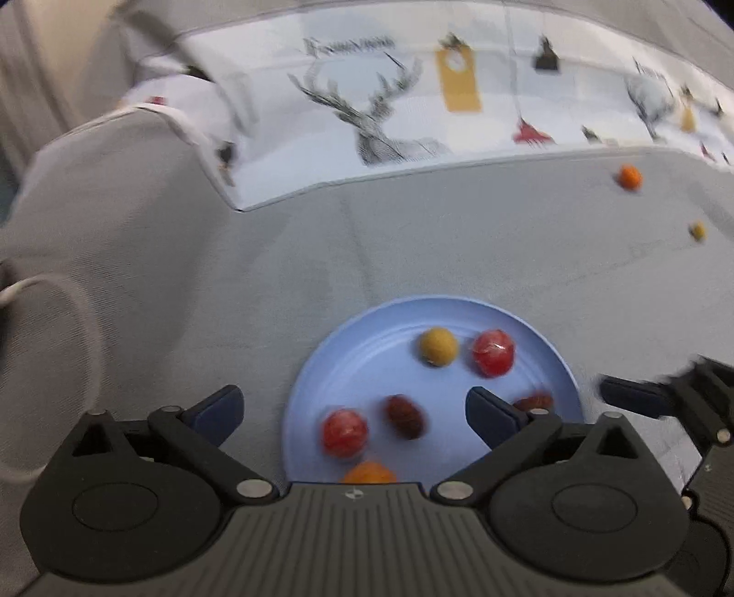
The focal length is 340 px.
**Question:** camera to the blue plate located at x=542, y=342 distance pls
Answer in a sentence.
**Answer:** I'd estimate 8.8 inches.

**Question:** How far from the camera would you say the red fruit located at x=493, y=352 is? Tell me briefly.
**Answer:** Around 8.8 inches.

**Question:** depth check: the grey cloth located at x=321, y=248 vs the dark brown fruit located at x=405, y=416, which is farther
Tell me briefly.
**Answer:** Looks like the grey cloth.

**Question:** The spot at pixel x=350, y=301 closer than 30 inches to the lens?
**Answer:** Yes.

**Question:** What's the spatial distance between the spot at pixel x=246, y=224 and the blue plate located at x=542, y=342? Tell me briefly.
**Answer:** Approximately 12.7 inches.

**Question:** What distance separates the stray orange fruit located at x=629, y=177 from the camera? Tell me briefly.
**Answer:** About 13.7 inches from the camera.

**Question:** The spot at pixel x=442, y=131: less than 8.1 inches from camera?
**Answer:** No.

